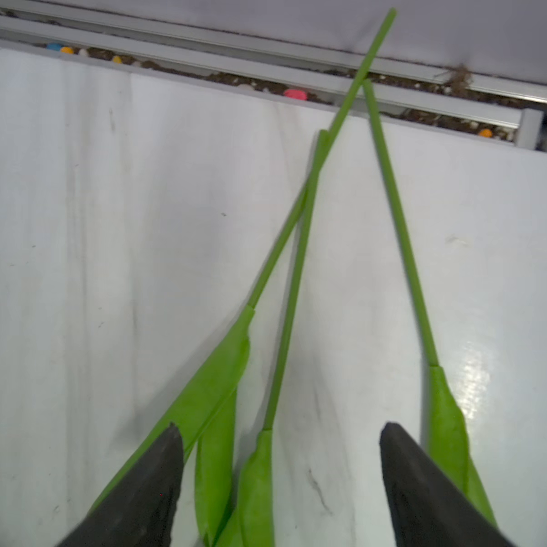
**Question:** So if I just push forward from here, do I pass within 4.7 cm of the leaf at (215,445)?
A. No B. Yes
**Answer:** A

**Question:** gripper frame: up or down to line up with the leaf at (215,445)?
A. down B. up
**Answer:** A

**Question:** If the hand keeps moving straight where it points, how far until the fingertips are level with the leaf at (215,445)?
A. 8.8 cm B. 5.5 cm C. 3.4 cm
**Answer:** C

